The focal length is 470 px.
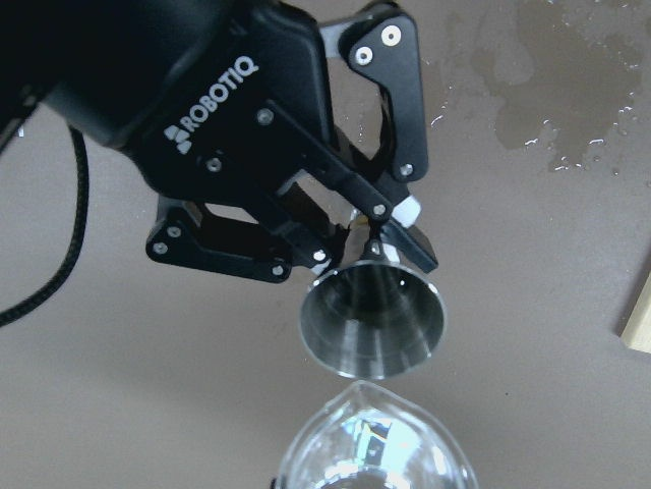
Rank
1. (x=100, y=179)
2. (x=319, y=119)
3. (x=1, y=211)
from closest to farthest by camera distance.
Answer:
(x=319, y=119)
(x=100, y=179)
(x=1, y=211)

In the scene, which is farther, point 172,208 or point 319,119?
point 172,208

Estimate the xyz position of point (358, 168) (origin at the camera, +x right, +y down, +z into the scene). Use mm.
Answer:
(13, -29, 186)

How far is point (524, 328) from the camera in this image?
16.58 inches

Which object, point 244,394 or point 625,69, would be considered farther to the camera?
point 244,394

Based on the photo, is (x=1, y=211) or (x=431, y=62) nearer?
(x=431, y=62)

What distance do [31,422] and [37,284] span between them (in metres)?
0.19

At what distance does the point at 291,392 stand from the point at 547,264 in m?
0.28

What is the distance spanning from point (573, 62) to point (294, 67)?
0.28 m

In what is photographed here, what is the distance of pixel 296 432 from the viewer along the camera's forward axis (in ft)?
1.65

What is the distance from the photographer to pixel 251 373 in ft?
1.60

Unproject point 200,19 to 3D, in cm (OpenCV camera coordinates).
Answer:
(-3.7, -6.6, 13.9)

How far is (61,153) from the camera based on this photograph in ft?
1.44

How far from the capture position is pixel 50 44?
5.12 inches

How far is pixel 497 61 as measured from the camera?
0.35 metres

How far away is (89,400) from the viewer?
538mm

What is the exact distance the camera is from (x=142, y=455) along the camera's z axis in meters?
0.55

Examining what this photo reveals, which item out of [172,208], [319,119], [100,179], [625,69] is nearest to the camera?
[319,119]

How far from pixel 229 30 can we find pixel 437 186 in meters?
0.27

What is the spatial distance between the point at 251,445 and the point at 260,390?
2.99 inches

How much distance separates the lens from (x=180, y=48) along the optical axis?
0.464 ft

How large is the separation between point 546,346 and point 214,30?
397mm

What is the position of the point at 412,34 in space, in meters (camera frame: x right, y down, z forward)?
(0.028, -0.069, 0.156)
